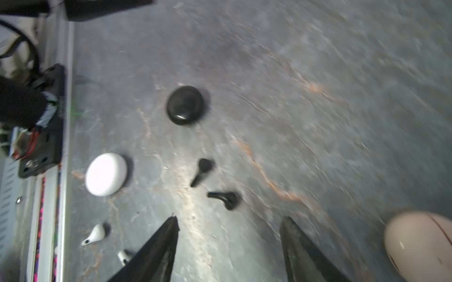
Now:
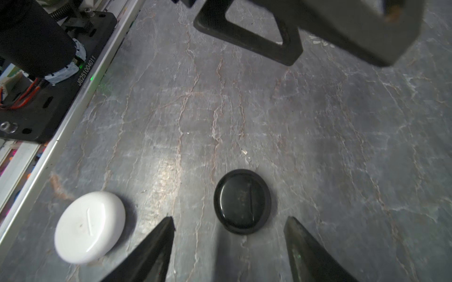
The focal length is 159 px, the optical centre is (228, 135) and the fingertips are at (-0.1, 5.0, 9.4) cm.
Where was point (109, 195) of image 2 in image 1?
[110, 153]
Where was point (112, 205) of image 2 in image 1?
[114, 157]
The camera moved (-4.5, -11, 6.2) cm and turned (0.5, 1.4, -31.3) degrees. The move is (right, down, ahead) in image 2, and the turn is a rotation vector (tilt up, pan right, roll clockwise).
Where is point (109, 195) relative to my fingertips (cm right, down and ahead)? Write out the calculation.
Match in image 1: (110, 153)
Lens distortion: small
With the camera's turn undone = (110, 153) rotated by (-0.5, -1.4, 31.3) degrees = (112, 89)
Shift in y = 89 - 195 = -106 px
Pixels from centre = 89 - 135 = -46 px
Depth = (focal length * move down - pixels from centre * move ahead) / shift = (159 * (-11) - (-46) * 6.2) / (-106) = (-1749 - (-285.2)) / (-106) = -1463.8 / (-106) = 13.8 cm
Right of the camera ~ -10.4 cm
Down from the camera ~ 4.9 cm
From the fingertips = (right, down, depth) - fingertips = (-10.4, 4.9, 13.8) - (-0.1, 5.0, 9.4) = (-10.3, -0.1, 4.4) cm
Between the fingers? no
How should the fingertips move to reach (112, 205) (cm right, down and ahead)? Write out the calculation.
Match in image 1: (114, 157)
Lens distortion: small
With the camera's turn undone = (114, 157) rotated by (-0.5, -1.4, 31.3) degrees = (113, 94)
Shift in y = 94 - 205 = -111 px
Pixels from centre = 94 - 135 = -41 px
Depth = (focal length * move down - pixels from centre * move ahead) / shift = (159 * (-11) - (-41) * 6.2) / (-111) = (-1749 - (-254.2)) / (-111) = -1494.8 / (-111) = 13.5 cm
Right of the camera ~ -9.9 cm
Down from the camera ~ 5.6 cm
From the fingertips = (right, down, depth) - fingertips = (-9.9, 5.6, 13.5) - (-0.1, 5.0, 9.4) = (-9.8, 0.6, 4.1) cm
Between the fingers? no
